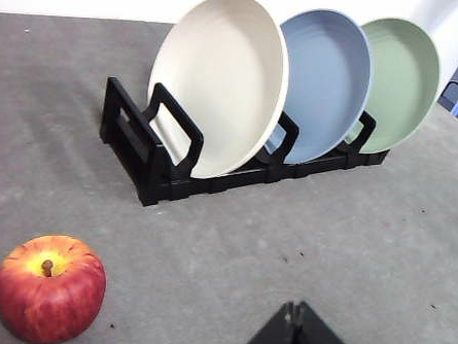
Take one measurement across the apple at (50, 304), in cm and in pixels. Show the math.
Physical size: about 7.7 cm
Edges: (50, 235), (50, 343)
Size in the image = 343 - 235 = 108 px
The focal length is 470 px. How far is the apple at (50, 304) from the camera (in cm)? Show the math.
Depth = focal length * physical size / size in the image = 470 * 7.7 / 108 = 33.5 cm
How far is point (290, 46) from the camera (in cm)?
62.9
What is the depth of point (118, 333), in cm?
37.8
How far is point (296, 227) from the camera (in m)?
0.554
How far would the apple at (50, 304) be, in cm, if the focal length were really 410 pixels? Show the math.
Depth = focal length * physical size / size in the image = 410 * 7.7 / 108 = 29.2 cm
